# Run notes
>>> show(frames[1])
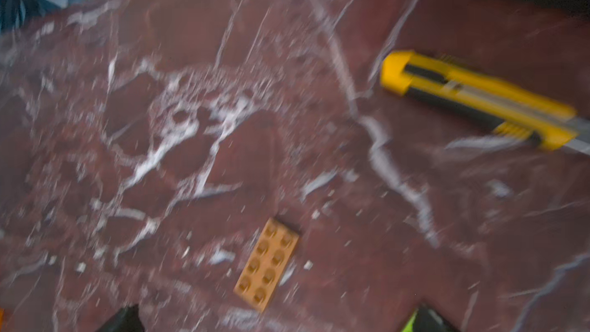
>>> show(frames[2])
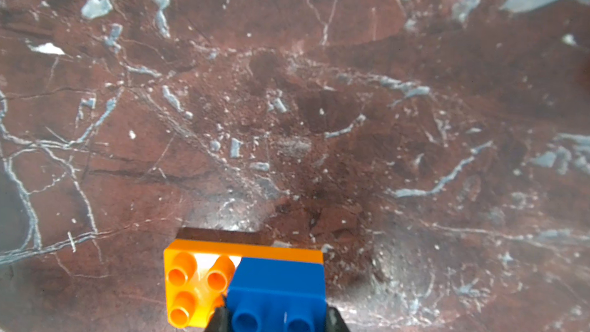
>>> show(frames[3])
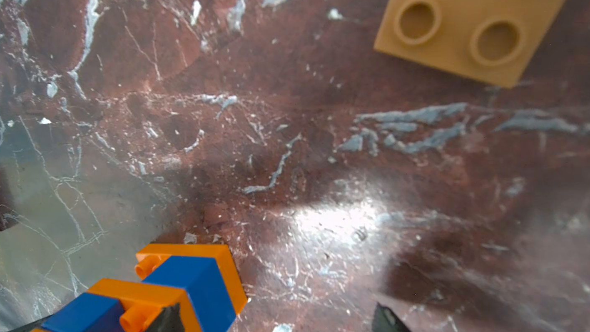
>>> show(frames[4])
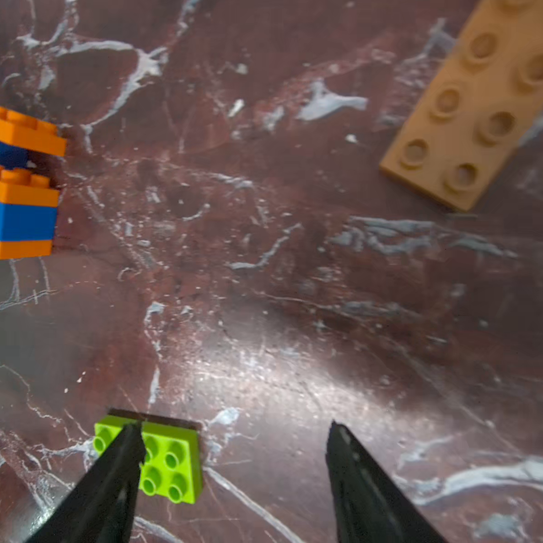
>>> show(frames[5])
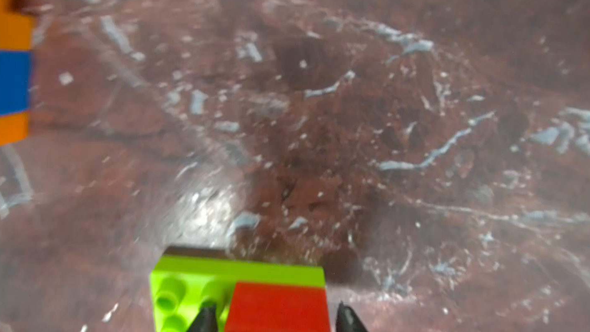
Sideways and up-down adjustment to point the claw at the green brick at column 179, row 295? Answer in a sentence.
The planar move that aligns the end effector with the green brick at column 179, row 295 is 3.5 centimeters left and 0.2 centimeters up.
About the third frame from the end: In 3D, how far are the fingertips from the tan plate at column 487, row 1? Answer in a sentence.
The distance from the fingertips to the tan plate at column 487, row 1 is 10.0 centimeters.
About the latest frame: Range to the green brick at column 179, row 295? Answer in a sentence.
Relative to the camera, the green brick at column 179, row 295 sits at a depth of 10.1 centimeters.
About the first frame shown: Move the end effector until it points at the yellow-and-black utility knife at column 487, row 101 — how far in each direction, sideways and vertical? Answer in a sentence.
The in-plane displacement between the gripper axis and the yellow-and-black utility knife at column 487, row 101 amounts to 15.5 centimeters right and 3.2 centimeters up.
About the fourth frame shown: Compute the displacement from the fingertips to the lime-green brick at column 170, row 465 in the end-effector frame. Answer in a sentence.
Reaching the lime-green brick at column 170, row 465 means the fingers travel 3.2 centimeters left, 6.8 centimeters down and 3.5 centimeters forward.
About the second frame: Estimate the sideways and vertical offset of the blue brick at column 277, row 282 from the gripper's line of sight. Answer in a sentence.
Getting the TCP in line with the blue brick at column 277, row 282 takes 0.1 centimeters right and 1.1 centimeters up.
